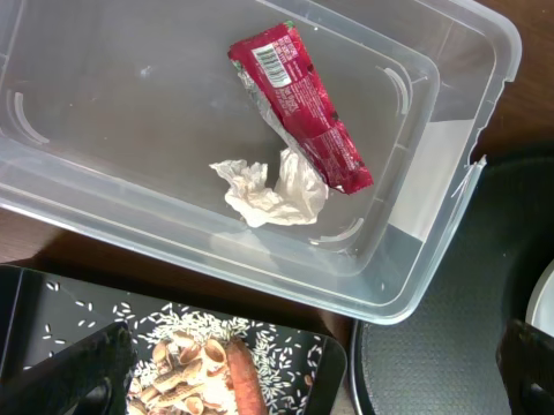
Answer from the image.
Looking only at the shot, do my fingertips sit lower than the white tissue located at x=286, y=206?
Yes.

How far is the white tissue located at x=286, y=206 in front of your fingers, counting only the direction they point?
17.4 cm.

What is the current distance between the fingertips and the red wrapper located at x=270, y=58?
22.8 cm.

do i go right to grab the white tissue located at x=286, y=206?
No.

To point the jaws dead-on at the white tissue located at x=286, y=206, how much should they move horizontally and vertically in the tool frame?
2.3 cm left and 4.7 cm down.

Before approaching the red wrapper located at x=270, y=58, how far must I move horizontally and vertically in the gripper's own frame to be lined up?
3.5 cm left and 5.1 cm up.

